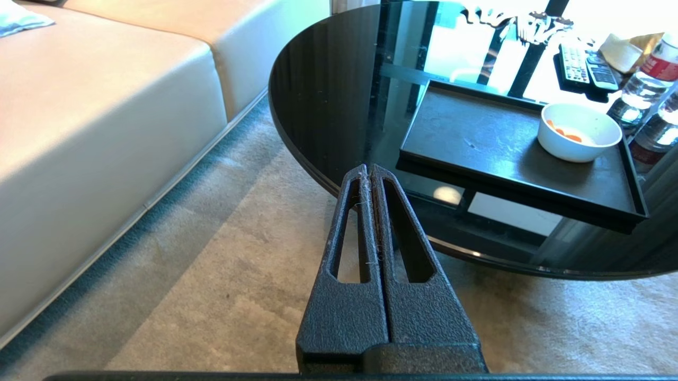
Operator: With columns numbered from the left edge, is the column shift that would bring the white bowl at 596,126 to the centre positive or negative?
Robot: Negative
Operator: Is the horizontal gap from the black tray at 469,147 to the right edge bigger than half the image width?
Robot: No
Operator: To keep the bottle at 655,139 in the shot while discarding one half, right or left, which half goes?
Robot: Left
